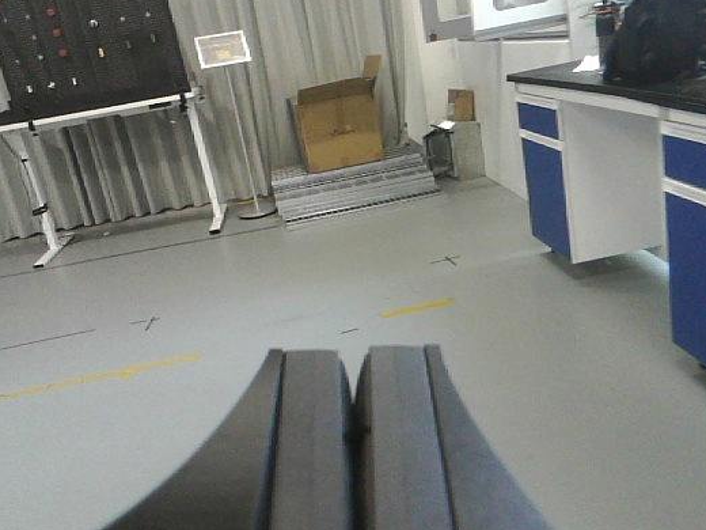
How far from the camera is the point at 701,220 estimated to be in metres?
1.583

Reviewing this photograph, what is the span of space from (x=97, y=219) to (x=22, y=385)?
2.335m

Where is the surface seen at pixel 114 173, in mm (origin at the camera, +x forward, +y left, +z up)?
(4533, 1610, 621)

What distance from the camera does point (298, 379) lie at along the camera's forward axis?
0.105m

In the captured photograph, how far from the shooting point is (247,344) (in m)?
2.468

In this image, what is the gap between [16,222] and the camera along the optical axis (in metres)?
4.595

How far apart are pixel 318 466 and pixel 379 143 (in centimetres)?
416.1

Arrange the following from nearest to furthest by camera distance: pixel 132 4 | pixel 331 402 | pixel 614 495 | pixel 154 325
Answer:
pixel 331 402 → pixel 614 495 → pixel 154 325 → pixel 132 4

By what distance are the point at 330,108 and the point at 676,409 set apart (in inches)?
112.50

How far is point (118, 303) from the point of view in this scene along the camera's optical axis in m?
3.140

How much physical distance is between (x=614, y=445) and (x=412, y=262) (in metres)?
1.487

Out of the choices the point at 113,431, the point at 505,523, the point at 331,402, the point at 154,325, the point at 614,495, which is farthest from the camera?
the point at 154,325

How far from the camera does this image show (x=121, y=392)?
2290 mm

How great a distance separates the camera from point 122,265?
369.9cm

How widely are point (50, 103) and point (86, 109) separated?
191 mm

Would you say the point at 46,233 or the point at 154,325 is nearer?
the point at 154,325

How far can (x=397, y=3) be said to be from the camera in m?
4.434

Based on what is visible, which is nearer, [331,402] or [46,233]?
[331,402]

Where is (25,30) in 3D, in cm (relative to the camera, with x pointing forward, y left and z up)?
(362.3, 178.7, 127.9)

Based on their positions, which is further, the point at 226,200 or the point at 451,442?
the point at 226,200

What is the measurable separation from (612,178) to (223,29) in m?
2.985

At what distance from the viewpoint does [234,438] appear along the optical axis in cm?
9.2

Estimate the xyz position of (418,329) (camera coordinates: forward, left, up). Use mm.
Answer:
(2346, -228, -223)
